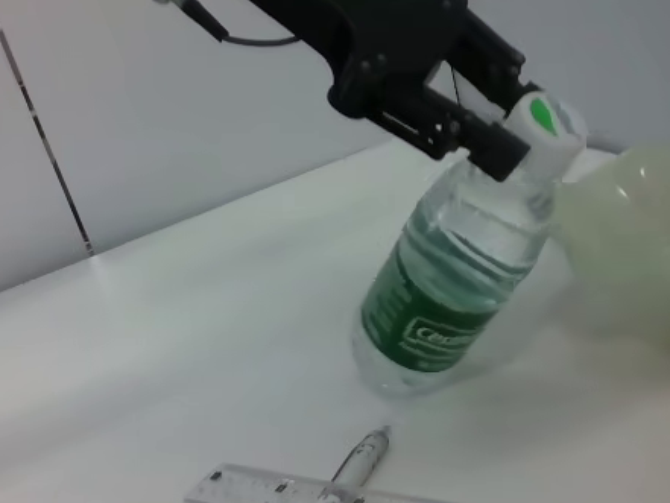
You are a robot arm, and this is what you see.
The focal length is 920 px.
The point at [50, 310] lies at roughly 744 millimetres from the camera.
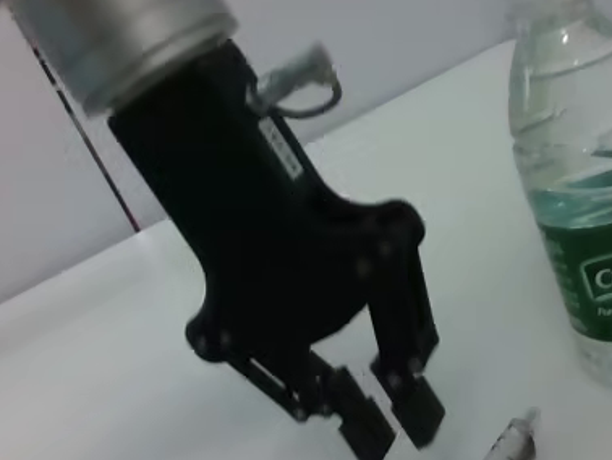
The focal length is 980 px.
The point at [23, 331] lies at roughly 741 millimetres from the camera.
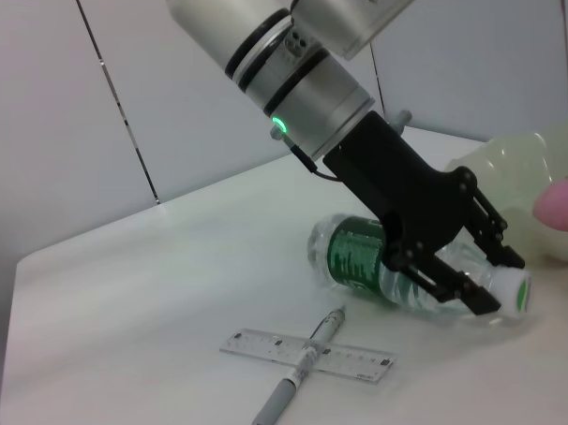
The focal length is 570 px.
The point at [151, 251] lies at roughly 689 millimetres from the camera.
